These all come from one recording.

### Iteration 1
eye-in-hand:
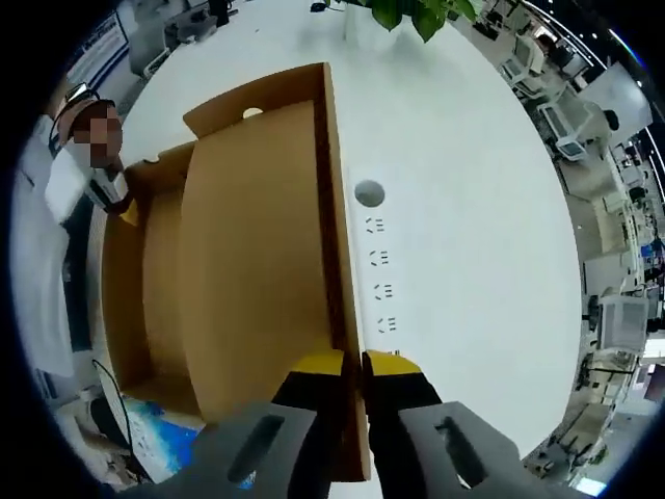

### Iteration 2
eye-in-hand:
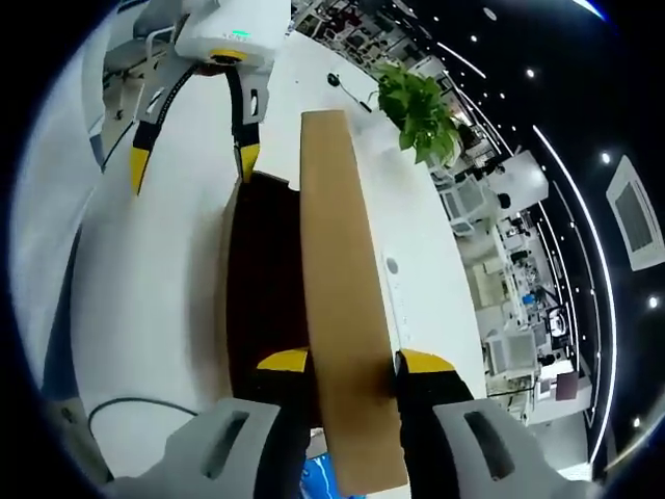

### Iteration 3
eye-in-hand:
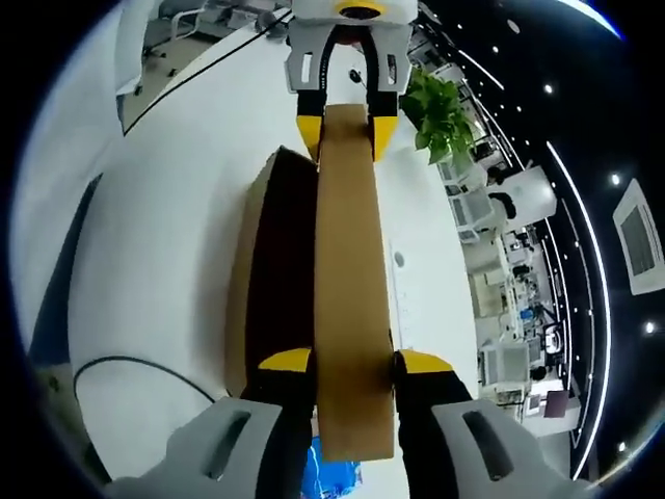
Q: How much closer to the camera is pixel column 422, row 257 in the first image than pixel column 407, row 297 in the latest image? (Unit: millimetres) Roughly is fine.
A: 206 mm
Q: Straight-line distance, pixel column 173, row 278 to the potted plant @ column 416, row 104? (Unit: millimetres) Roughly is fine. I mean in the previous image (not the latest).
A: about 696 mm
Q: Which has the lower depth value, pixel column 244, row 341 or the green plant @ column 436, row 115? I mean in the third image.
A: pixel column 244, row 341
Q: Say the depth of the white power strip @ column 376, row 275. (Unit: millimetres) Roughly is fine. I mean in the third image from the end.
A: about 275 mm
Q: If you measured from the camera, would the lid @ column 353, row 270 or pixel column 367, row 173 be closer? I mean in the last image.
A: the lid @ column 353, row 270
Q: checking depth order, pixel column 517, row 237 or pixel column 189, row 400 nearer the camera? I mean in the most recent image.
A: pixel column 189, row 400
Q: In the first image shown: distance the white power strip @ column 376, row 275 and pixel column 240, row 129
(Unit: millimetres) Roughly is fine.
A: about 232 mm
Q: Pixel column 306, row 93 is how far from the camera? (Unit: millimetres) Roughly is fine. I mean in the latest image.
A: about 142 mm
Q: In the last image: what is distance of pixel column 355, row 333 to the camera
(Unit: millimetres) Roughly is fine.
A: about 104 mm
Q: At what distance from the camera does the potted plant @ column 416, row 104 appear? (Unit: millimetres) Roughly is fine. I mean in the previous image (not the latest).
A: about 512 mm
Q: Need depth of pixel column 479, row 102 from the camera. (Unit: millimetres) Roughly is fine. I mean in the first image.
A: about 378 mm
